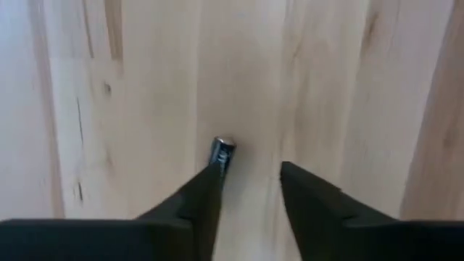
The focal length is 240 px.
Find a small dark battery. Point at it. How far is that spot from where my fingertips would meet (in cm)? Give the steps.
Where the fingertips would meet: pixel (255, 173), depth ≈ 11.0 cm
Small dark battery: pixel (220, 153), depth ≈ 14.3 cm
Ahead = object depth - fingertip depth = 14.3 - 11.0 = 3.3 cm
Right of the fingertips ≈ -1.8 cm
Down from the fingertips ≈ -0.6 cm
Total distance = √(ahead² + right² + down²) = √(3.3² + (-1.8)² + (-0.6)²) = 3.8 cm
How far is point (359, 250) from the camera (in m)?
0.053
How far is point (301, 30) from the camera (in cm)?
12.9
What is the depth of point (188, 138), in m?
0.145
